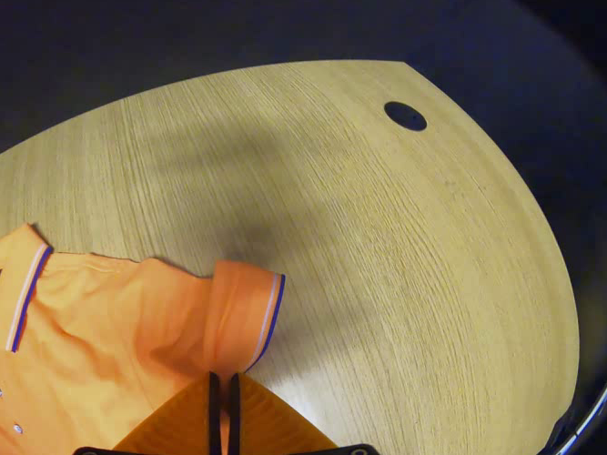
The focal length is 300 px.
**From the camera, how far is point [95, 251]? Tell me briefly.**
189 mm, roughly.

**How far back from the lens is the orange shirt seen at [62, 358]? Tell me briefly.**
Approximately 137 mm.

**Quick one: depth of the bench seen at [362, 267]? Answer in a sentence.**
Its depth is about 225 mm.

**Tell me if point [406, 192] is beyond 700 mm from the camera. (yes/no)**
No

